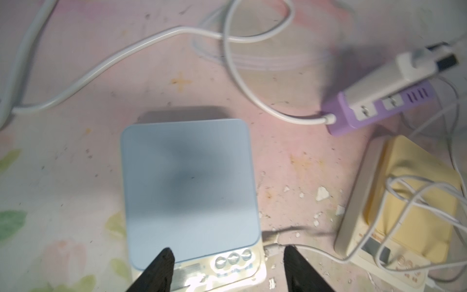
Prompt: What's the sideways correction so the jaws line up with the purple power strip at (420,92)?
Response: Right: 27.8 cm

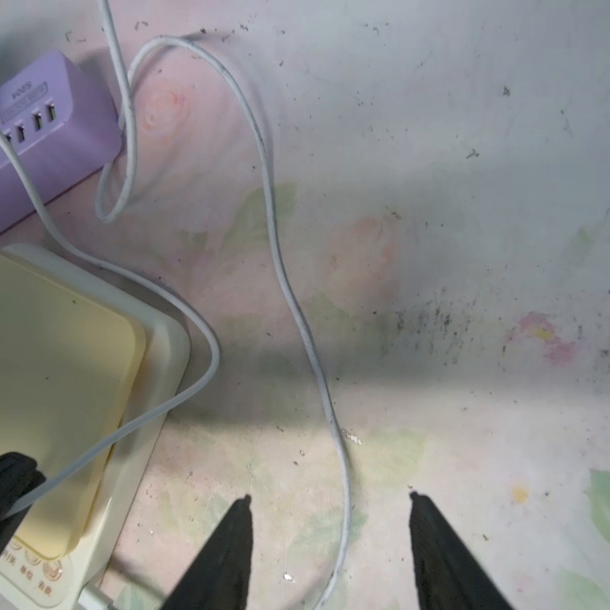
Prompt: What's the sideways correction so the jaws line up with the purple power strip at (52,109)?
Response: Left: 15.5 cm

